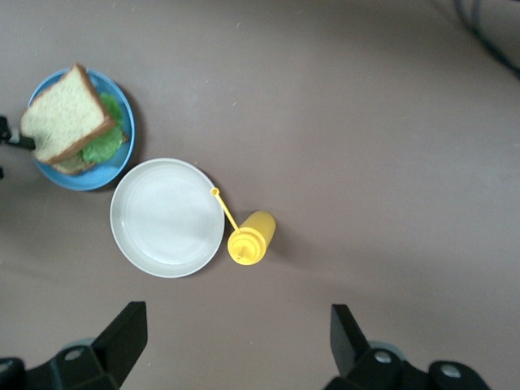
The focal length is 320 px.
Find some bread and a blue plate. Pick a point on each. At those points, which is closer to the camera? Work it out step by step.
Bread: pixel (67, 115), depth ≈ 46.8 cm
Blue plate: pixel (98, 176), depth ≈ 53.3 cm
Compare the depths: 46.8 < 53.3
Answer: bread
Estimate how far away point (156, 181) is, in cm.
52.7
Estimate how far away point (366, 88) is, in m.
0.48
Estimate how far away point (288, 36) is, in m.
0.48
